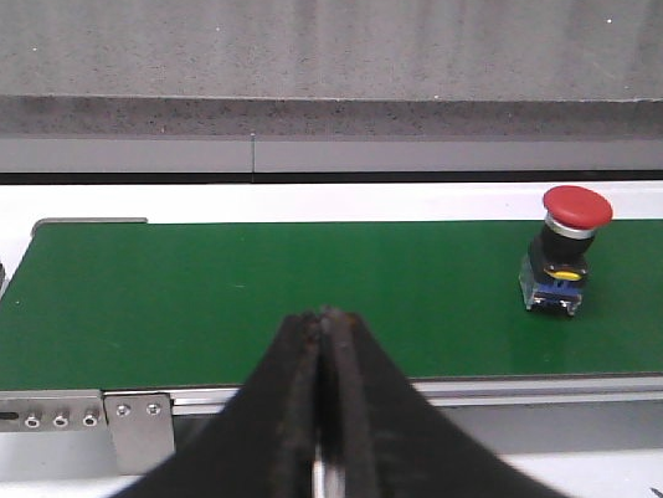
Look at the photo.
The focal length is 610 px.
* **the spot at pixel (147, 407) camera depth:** 32.4 cm
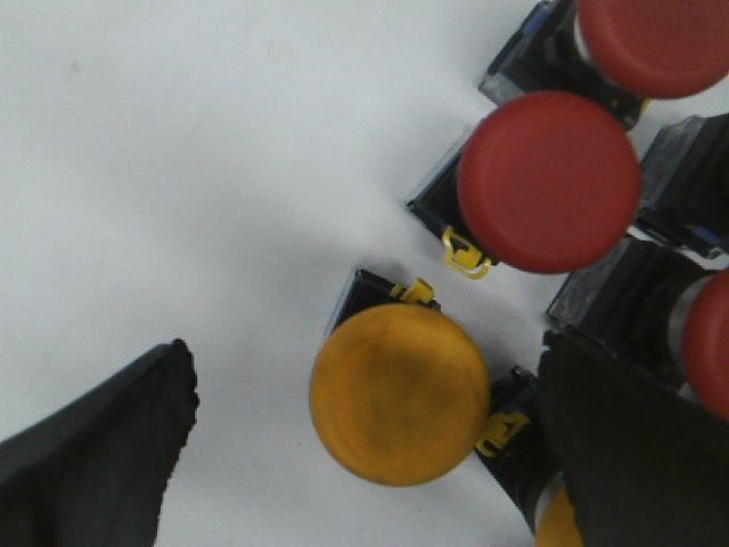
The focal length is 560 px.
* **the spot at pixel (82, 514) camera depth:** 7.1 cm
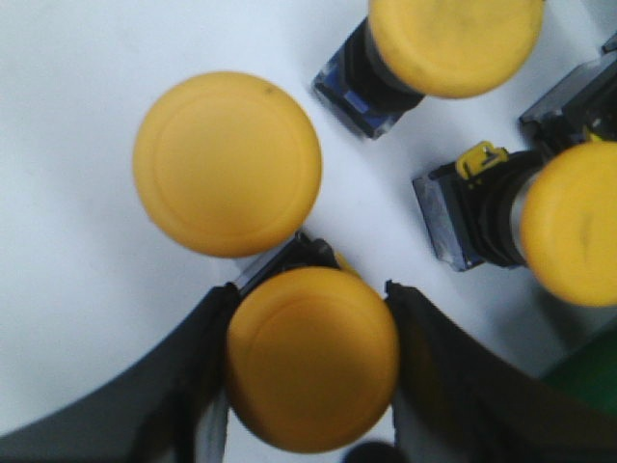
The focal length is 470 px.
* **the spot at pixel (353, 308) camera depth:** 10.1 cm
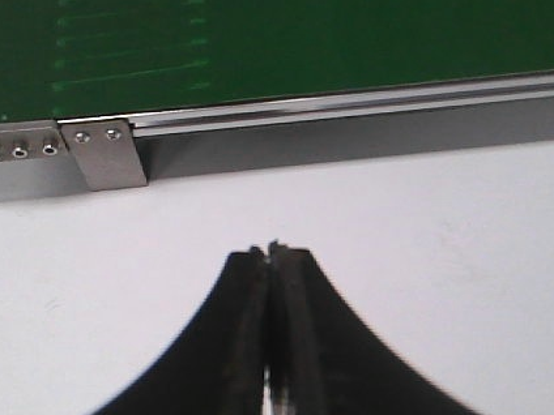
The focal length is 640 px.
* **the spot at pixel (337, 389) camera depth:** 7.5 cm
